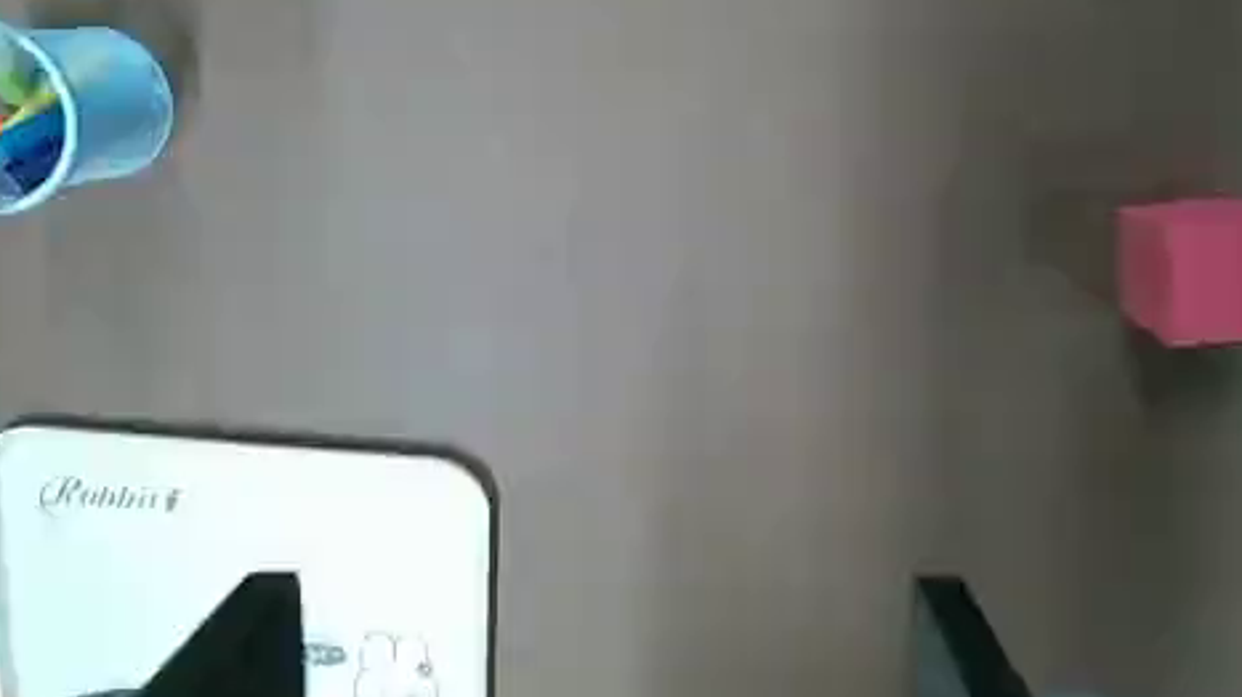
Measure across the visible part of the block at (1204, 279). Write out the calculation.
True size ≈ 7.4 cm
Endpoints: (1204, 200), (1204, 344)
Apparent size = 344 − 200 = 144 px
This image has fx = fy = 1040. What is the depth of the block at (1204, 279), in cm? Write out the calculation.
Distance = focal length × true size ÷ apparent size = 1040 × 7.4 ÷ 144 = 53.4 cm
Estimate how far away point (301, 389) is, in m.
0.592
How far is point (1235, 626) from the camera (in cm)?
60.2
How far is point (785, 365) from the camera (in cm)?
57.8
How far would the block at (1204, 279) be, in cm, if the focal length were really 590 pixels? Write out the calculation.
Distance = focal length × true size ÷ apparent size = 590 × 7.4 ÷ 144 = 30.3 cm
